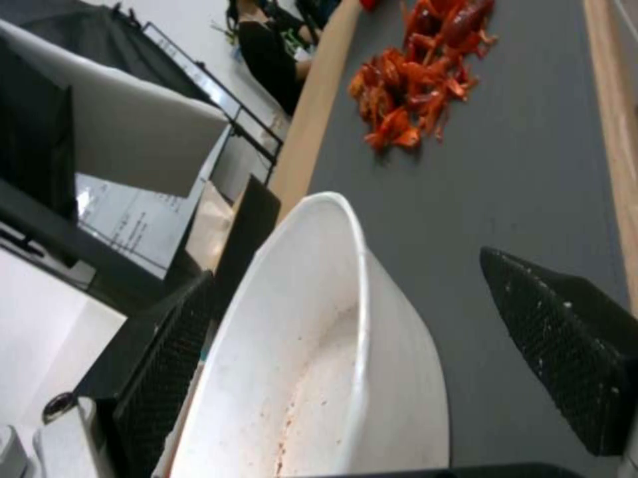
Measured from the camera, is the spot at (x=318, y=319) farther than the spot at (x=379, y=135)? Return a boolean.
false
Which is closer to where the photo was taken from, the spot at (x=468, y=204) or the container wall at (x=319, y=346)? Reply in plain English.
Between the spot at (x=468, y=204) and the container wall at (x=319, y=346), the one that comes first in depth is the spot at (x=468, y=204).
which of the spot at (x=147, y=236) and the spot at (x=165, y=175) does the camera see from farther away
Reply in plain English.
For the spot at (x=147, y=236) versus the spot at (x=165, y=175), the deeper object is the spot at (x=147, y=236).
